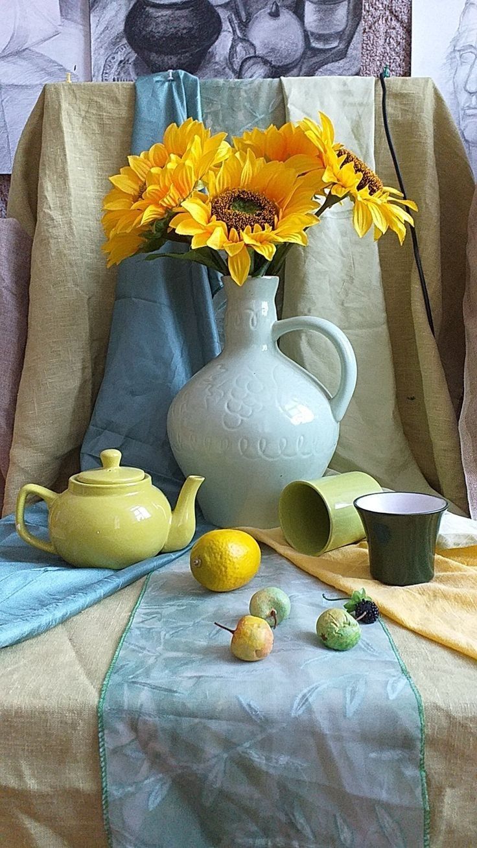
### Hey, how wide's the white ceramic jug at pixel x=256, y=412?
18.5 cm

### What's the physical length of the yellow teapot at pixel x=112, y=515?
18.4 cm

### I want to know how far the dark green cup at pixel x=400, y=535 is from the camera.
112.0 cm

